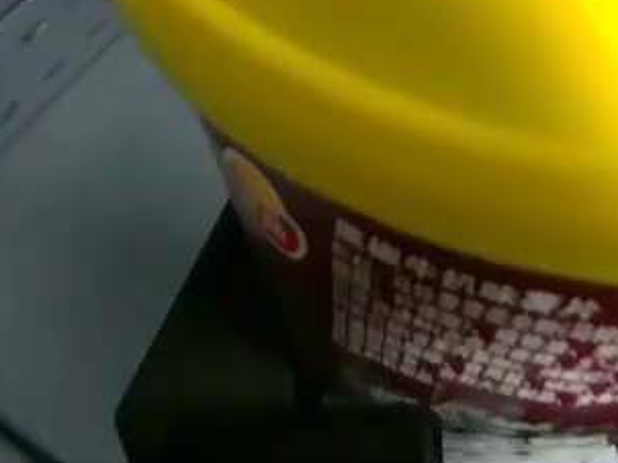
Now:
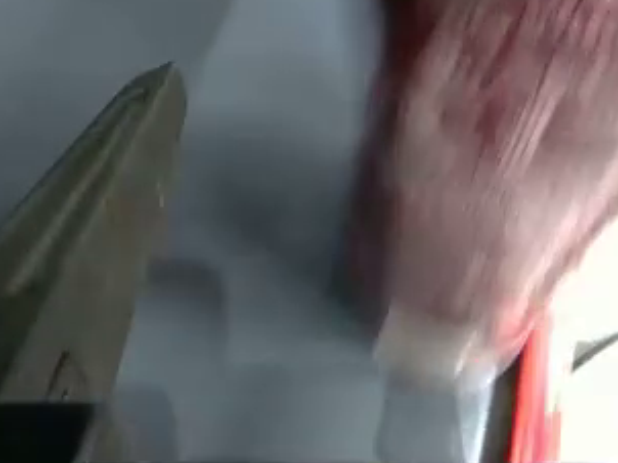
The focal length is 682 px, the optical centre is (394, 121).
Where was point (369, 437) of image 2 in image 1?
out of view
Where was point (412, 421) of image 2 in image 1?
out of view
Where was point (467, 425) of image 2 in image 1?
out of view
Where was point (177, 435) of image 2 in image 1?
out of view
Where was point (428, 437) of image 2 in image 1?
out of view
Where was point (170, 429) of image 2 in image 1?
out of view
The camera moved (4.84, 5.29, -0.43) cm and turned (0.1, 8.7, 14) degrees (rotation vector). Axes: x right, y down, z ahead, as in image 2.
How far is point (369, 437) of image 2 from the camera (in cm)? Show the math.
In image 1: out of view, so can't triangulate
Depth ≈ 20.8 cm
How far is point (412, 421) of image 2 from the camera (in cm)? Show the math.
In image 1: out of view, so can't triangulate
Depth ≈ 21.1 cm
